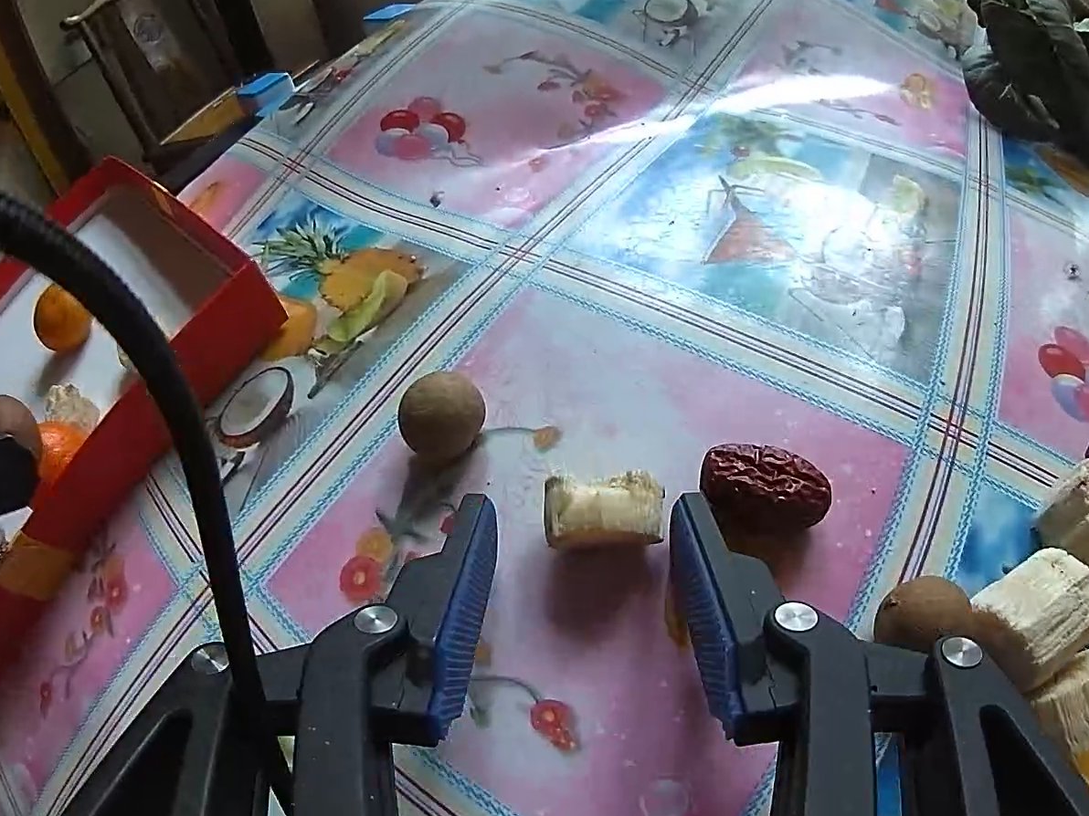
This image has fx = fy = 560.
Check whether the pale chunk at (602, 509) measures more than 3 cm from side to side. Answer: no
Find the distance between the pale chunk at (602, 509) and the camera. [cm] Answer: 11
